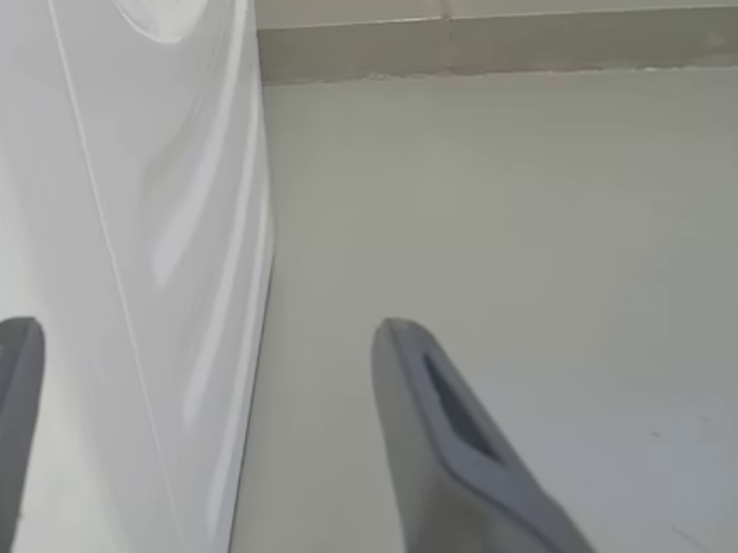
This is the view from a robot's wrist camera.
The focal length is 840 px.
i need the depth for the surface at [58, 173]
I'd say 21.6cm.

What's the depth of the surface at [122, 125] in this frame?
The camera is 27.2cm from the surface at [122, 125].

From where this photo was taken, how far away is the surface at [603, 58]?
93.8cm or so.

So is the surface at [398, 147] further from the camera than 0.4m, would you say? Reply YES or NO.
YES

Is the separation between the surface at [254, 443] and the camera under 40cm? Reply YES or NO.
NO

